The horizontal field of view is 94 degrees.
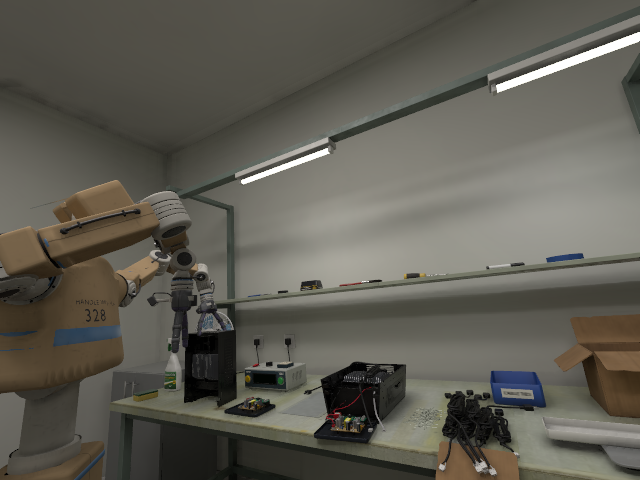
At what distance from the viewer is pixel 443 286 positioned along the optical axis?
1500mm

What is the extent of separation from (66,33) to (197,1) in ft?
2.566

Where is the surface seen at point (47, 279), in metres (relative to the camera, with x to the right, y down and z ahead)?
(-0.551, 0.080, 0.602)

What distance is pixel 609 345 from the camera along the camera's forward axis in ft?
3.401

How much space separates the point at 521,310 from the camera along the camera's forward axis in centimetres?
132.4

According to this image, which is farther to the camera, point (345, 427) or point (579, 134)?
point (579, 134)

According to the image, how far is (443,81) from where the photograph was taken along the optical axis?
166.5cm

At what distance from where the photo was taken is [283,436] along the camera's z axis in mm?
947

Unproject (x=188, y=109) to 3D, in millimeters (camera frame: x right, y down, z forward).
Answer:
(-1022, -1015, 2318)

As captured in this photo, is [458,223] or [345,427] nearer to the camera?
[345,427]

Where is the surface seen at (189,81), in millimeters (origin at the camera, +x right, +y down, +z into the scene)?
(-895, -1087, 2045)

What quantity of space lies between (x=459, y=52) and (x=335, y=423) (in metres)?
1.898

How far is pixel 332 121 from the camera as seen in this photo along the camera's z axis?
2007 millimetres

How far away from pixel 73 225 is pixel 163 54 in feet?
5.736

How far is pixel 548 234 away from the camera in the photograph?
1317 millimetres

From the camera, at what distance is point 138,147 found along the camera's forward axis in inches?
106.93

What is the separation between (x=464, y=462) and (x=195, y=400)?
3.778 feet

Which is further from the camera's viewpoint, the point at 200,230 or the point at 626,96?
the point at 200,230

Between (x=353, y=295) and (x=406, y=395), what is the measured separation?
24.88 inches

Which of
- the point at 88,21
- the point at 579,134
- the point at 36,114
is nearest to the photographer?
the point at 579,134

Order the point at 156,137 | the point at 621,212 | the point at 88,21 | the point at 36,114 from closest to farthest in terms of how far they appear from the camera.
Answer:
the point at 621,212 < the point at 88,21 < the point at 36,114 < the point at 156,137

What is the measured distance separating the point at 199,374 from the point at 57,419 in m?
0.691

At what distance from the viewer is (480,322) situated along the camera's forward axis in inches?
54.93
